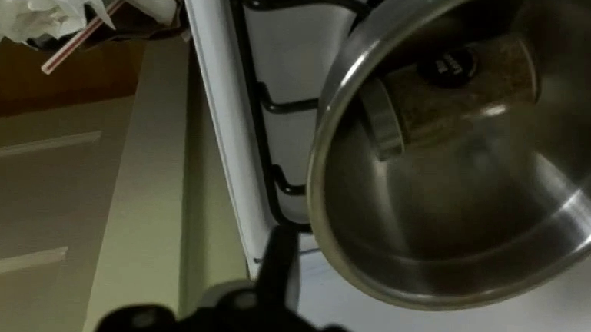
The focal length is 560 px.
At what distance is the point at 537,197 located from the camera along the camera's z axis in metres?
0.296

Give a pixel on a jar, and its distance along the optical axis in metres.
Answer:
(461, 85), 0.271 metres

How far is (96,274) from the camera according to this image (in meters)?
0.611

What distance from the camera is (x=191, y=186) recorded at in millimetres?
740

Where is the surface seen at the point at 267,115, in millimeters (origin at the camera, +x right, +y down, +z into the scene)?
(-17, -31, 352)

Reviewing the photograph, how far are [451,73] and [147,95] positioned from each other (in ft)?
2.552

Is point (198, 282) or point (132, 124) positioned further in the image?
point (132, 124)

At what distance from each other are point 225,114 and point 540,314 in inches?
10.01

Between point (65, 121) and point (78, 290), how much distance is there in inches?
22.32

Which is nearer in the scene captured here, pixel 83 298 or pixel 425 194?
pixel 425 194

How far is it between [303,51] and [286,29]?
0.018 meters

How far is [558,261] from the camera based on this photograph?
0.283 m

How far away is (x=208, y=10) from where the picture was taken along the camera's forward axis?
12.40 inches

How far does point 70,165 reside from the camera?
108.4 cm

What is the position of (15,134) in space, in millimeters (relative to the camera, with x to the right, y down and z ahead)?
(-578, -65, 1229)

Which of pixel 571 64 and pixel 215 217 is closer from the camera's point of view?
pixel 571 64

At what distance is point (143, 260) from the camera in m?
0.617

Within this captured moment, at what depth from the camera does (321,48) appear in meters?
0.354
